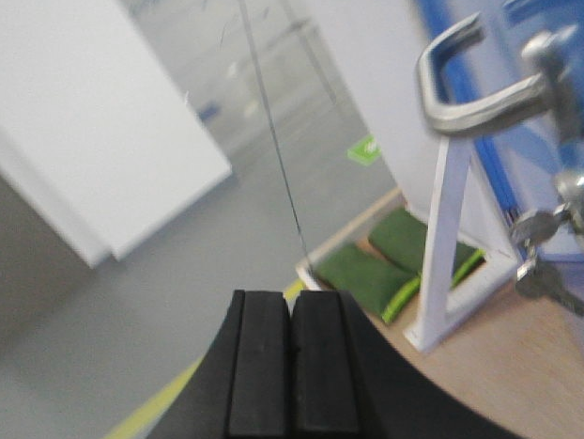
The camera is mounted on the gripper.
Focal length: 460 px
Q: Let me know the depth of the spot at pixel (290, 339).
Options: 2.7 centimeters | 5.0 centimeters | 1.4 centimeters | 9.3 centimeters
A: 9.3 centimeters
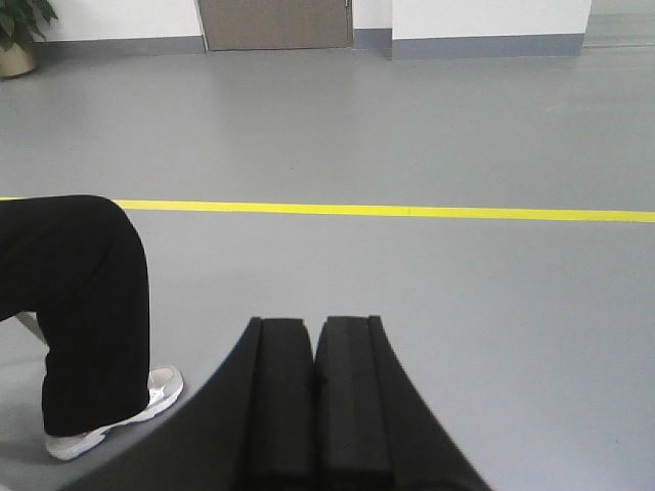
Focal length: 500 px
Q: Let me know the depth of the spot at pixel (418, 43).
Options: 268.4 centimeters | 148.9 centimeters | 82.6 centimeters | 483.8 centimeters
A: 268.4 centimeters
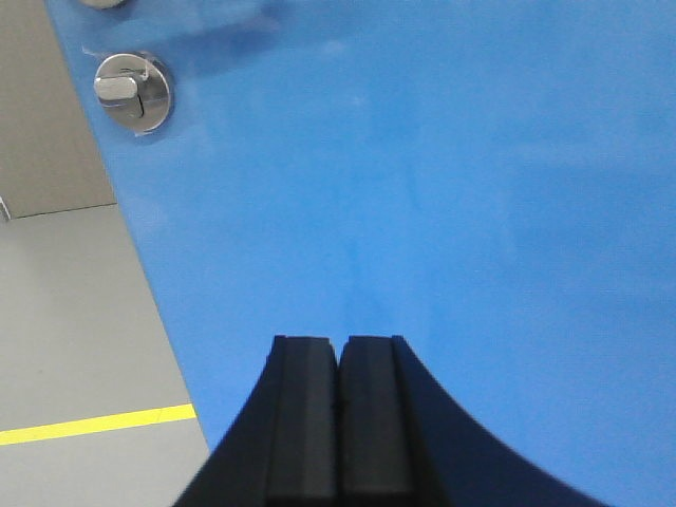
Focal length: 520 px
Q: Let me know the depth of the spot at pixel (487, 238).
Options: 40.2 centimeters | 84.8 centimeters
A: 40.2 centimeters
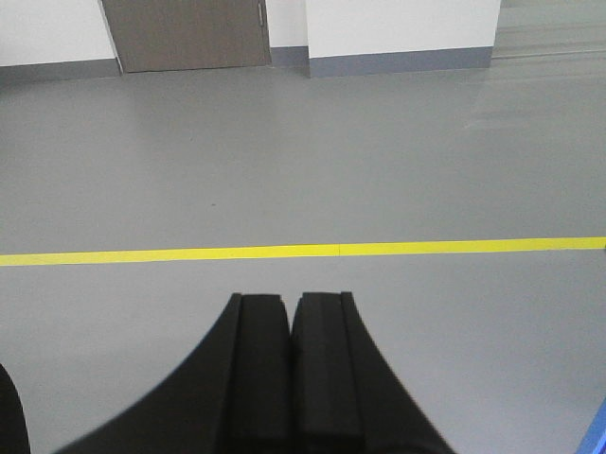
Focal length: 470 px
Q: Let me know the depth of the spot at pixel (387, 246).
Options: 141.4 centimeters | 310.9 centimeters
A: 141.4 centimeters
